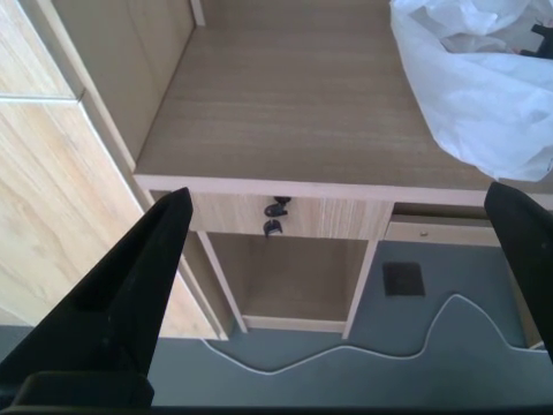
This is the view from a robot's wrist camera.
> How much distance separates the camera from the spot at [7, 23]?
Approximately 0.308m
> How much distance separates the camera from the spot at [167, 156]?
Approximately 0.456m
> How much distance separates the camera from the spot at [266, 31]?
Approximately 0.603m
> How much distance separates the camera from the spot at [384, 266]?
Approximately 1.079m
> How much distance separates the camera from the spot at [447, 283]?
Approximately 1.036m
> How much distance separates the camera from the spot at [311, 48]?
Approximately 0.572m
